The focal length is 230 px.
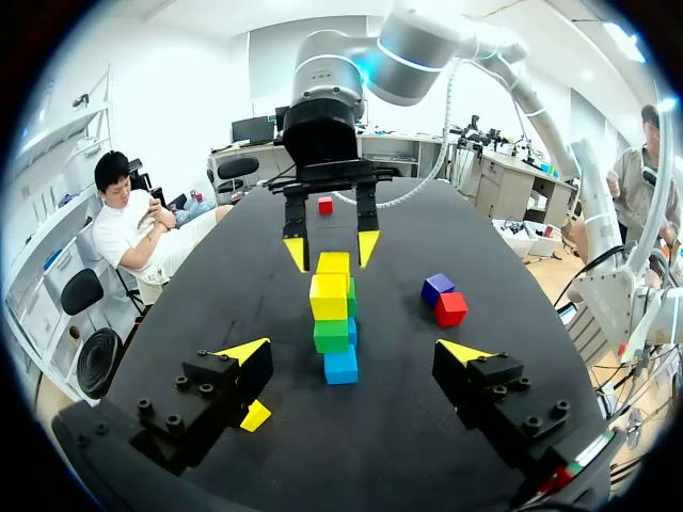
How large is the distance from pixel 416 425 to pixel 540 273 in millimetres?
2081

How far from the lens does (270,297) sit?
0.994 feet

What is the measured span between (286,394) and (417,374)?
0.138m

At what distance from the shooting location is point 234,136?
2.583 m

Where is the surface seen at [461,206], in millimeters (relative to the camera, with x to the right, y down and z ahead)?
(304, -152, 560)

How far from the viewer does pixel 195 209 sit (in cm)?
158.9

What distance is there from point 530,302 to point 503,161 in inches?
76.12

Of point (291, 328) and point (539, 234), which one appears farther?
point (539, 234)

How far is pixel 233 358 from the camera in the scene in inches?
2.77

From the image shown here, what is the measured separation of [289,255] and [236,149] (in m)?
2.518

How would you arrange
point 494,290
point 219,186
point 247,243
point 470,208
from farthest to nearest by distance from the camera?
point 219,186 → point 470,208 → point 247,243 → point 494,290

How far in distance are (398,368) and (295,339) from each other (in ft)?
0.401

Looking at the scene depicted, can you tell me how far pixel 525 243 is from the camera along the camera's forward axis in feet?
5.079

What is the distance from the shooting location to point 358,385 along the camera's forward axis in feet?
0.664

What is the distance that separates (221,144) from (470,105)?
3.459 m

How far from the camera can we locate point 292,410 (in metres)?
0.178

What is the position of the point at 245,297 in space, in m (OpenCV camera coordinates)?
(-0.155, 0.053, 0.300)

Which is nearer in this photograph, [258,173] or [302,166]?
[302,166]

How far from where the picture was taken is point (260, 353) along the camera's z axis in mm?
92

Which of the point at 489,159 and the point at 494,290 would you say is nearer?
the point at 494,290

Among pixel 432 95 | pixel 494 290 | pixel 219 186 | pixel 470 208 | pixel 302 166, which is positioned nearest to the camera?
pixel 302 166

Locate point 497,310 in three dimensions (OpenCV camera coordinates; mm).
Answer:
(211, 73, 271)

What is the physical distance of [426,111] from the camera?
2.391m
